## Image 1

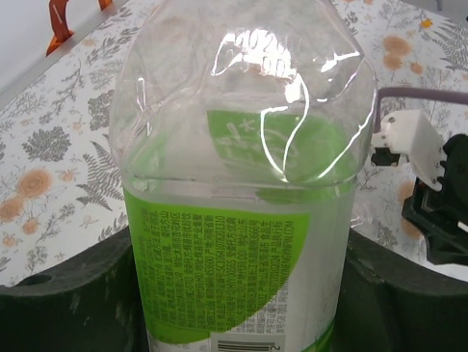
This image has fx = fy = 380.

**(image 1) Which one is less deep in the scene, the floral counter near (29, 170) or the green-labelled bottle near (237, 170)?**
green-labelled bottle

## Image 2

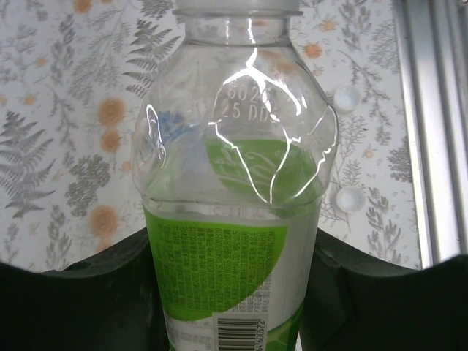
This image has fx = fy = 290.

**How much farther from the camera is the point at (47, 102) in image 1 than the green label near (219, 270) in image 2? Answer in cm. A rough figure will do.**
47

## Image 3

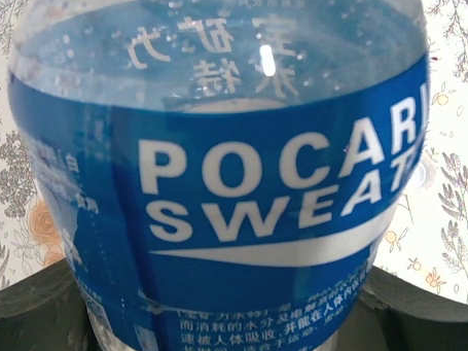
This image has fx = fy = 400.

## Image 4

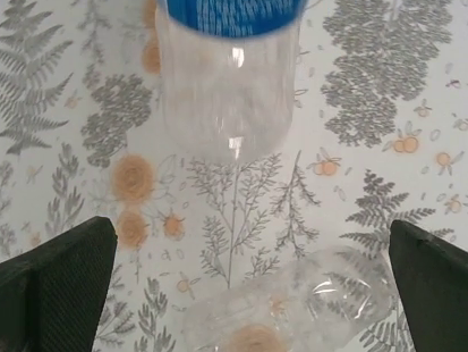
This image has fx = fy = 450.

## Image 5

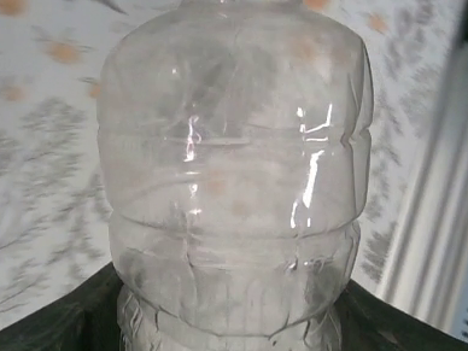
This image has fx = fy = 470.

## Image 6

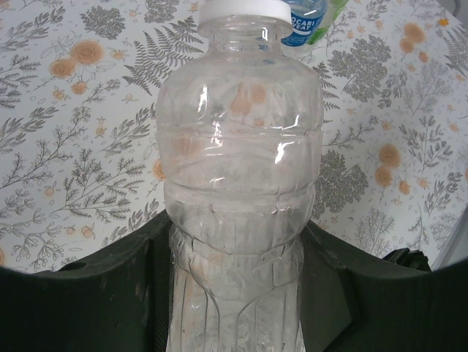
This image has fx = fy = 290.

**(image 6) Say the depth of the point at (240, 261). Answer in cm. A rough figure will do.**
10

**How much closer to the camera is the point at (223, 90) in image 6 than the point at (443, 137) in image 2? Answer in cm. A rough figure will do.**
23

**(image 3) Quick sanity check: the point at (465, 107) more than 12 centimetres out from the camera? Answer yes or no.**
Yes

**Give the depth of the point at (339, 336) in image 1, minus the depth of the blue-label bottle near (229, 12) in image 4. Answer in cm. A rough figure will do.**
-5

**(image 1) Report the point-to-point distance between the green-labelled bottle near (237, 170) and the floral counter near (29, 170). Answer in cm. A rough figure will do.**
50

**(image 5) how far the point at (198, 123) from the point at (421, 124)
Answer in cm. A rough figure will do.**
37

